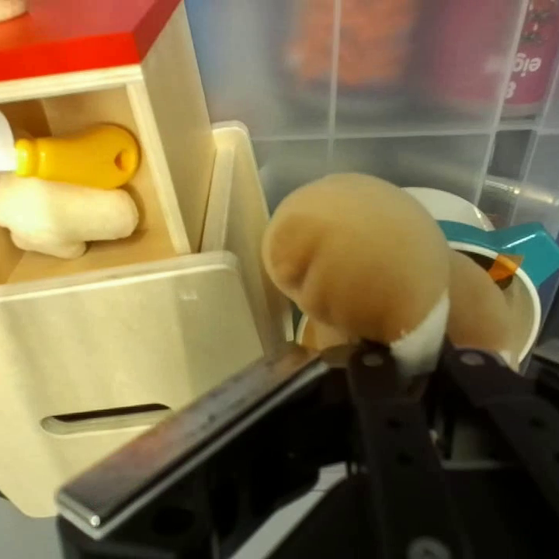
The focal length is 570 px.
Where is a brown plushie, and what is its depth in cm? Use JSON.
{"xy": [362, 265], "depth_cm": 14.8}
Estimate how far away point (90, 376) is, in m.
0.23
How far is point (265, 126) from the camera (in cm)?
28.4
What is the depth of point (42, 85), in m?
0.17
